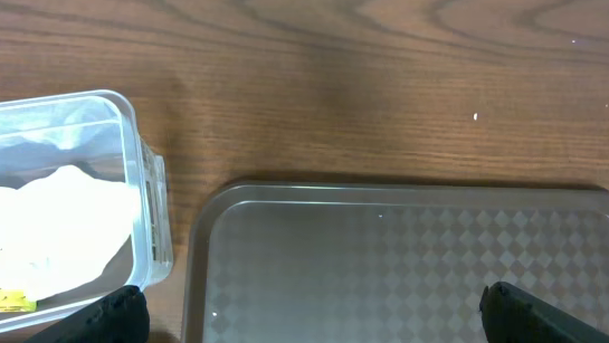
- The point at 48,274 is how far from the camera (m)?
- Approximately 0.277 metres
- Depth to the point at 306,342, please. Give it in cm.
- Approximately 28.9 centimetres
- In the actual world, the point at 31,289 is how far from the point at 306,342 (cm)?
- Approximately 21.3 centimetres
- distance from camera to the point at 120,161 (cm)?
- Approximately 31.3 centimetres
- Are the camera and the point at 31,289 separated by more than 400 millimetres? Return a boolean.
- False
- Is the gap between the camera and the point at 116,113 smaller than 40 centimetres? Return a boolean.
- True
